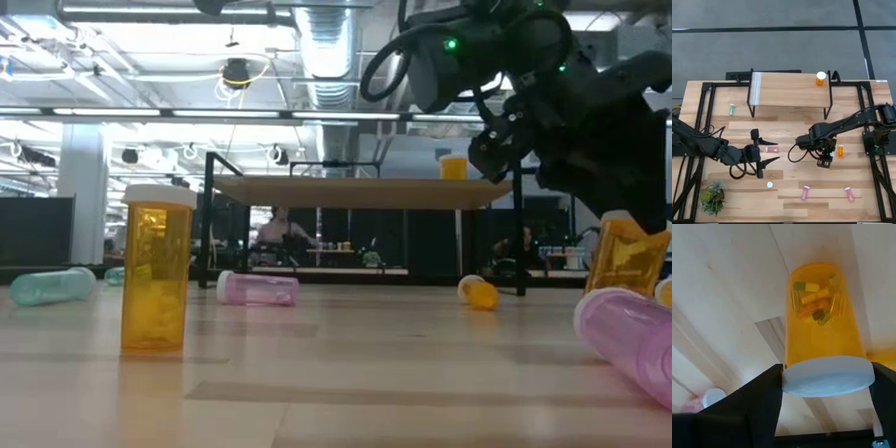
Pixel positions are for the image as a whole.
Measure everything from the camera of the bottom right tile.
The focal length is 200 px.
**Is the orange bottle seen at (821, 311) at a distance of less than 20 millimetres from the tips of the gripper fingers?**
nope

